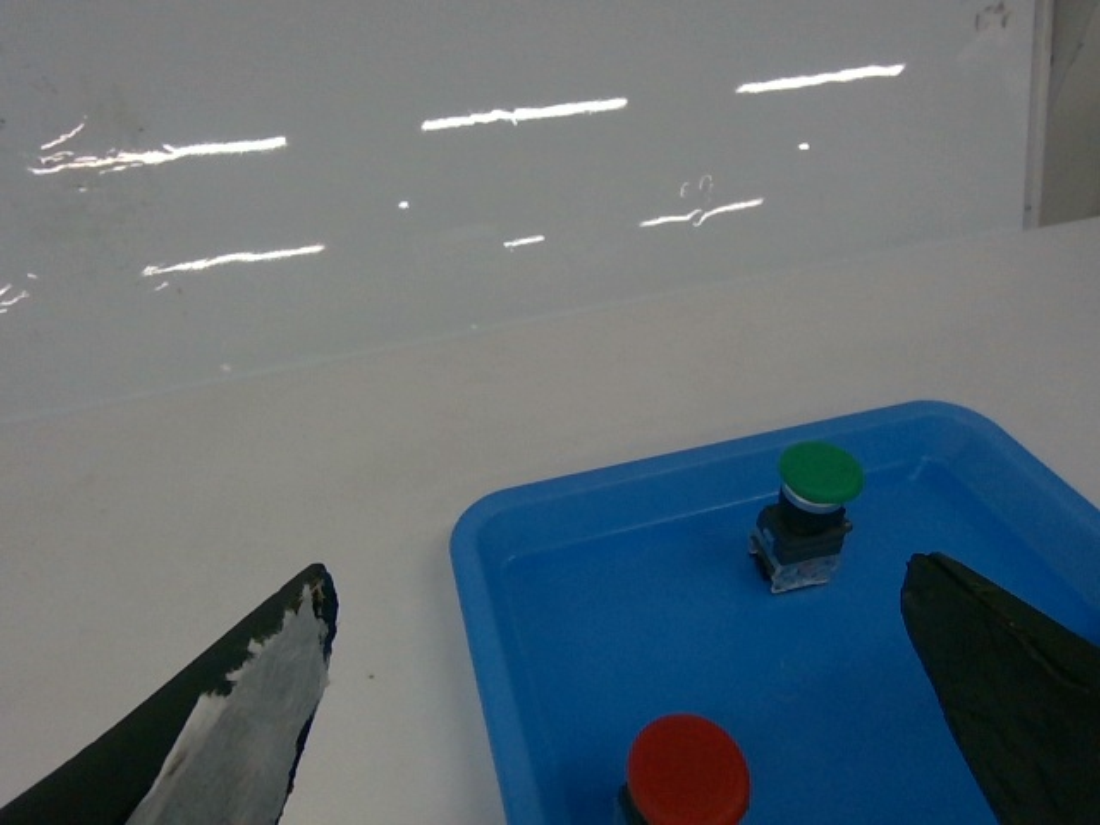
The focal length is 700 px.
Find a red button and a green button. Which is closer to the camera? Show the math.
Red button: pixel (688, 770), depth ≈ 21.3 cm
Green button: pixel (820, 473), depth ≈ 31.1 cm
Comparison: 21.3 < 31.1
Closer to the camera: red button
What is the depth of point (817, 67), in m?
0.582
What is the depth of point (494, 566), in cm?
35.9
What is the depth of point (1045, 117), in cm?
67.3
